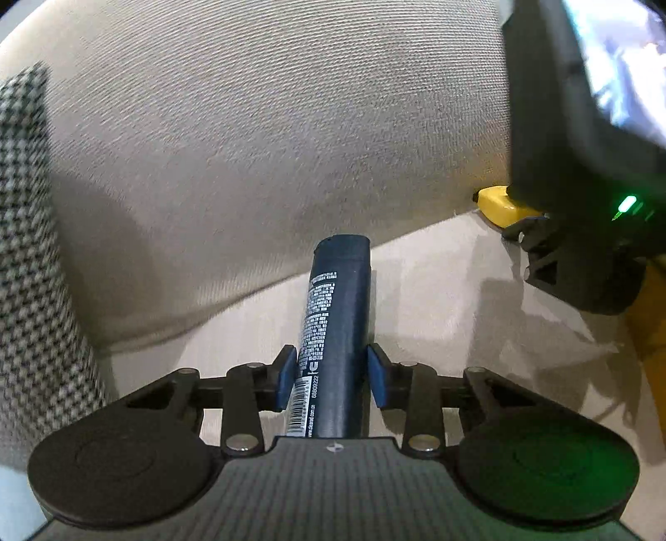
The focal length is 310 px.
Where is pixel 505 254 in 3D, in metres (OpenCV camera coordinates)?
(0.116, -0.015, 0.185)

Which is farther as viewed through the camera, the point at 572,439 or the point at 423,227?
the point at 423,227

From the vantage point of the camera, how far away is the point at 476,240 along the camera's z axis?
0.19 meters

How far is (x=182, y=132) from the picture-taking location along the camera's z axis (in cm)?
13.5

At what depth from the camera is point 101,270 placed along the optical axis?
0.521 ft

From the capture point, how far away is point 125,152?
12.9 cm

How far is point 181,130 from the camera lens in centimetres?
13.5

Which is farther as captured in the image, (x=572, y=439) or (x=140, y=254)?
(x=140, y=254)

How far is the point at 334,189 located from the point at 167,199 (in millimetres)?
99

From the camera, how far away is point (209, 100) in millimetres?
131

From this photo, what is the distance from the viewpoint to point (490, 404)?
0.07m

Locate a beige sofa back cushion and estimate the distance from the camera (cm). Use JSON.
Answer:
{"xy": [271, 124], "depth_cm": 14.8}

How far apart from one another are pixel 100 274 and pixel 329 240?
15.0 cm

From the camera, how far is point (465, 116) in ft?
0.57

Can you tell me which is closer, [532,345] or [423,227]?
[532,345]

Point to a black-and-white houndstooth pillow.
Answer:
[29, 249]

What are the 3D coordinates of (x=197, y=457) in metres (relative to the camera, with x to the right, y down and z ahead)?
(-0.028, 0.037, 0.052)

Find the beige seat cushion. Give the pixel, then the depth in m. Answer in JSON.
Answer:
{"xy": [437, 291], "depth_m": 0.181}

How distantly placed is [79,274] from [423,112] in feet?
0.80

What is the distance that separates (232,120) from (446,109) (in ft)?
0.43

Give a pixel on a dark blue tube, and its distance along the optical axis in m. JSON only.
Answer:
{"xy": [339, 316], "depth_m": 0.143}
